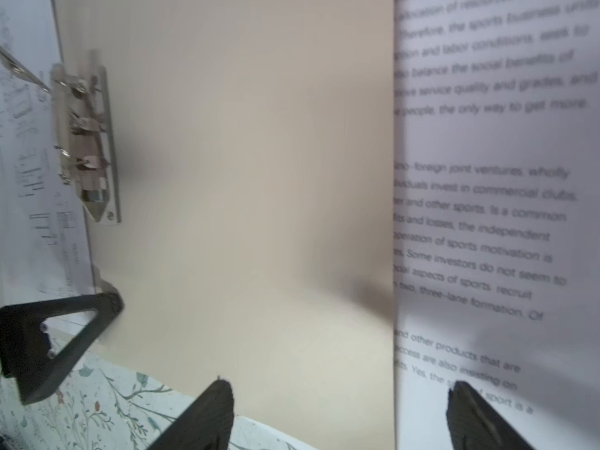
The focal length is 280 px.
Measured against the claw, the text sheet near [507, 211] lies right.
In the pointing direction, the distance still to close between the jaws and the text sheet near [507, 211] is 1.0 inches.
